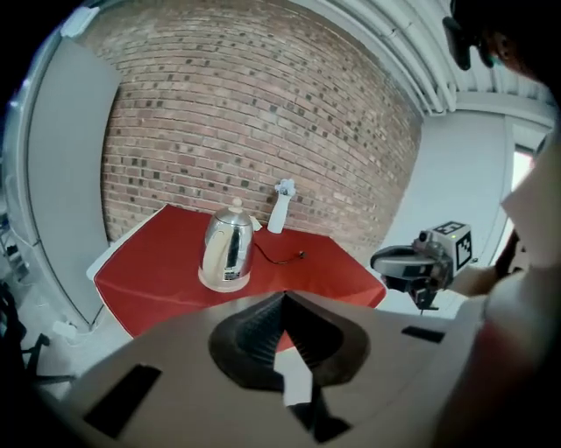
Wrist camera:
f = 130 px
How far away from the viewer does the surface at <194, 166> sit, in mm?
The surface at <194, 166> sits about 631 mm away.

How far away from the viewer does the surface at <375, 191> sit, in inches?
Looks like 42.4 in.

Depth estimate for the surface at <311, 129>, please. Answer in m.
It's roughly 0.724 m from the lens.

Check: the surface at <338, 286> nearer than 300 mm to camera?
No

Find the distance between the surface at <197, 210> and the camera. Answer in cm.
Depth: 72.9 cm.

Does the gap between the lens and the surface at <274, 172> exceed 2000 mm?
No

